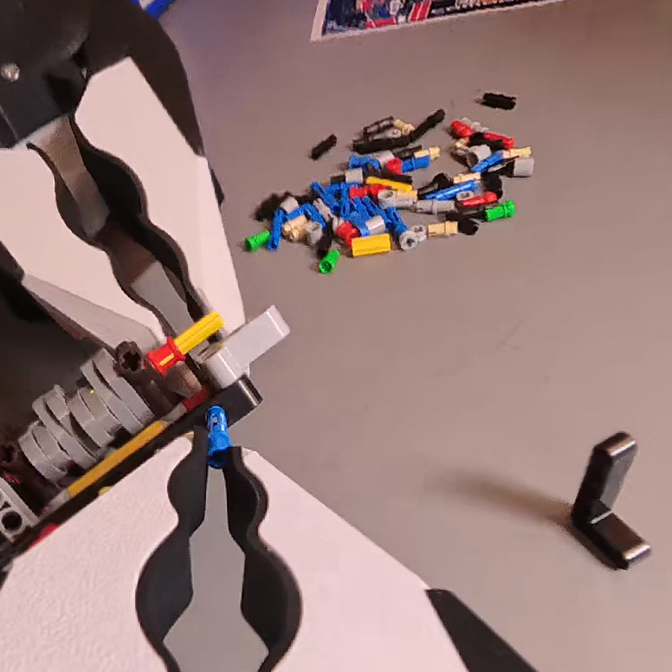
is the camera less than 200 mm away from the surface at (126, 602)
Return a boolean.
true

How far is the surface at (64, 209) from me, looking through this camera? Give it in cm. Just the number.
21.1

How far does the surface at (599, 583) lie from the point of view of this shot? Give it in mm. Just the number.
208

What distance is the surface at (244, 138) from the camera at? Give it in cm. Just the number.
42.7

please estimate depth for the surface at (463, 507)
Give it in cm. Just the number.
23.1

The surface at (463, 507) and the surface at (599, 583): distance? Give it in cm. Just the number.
4.6

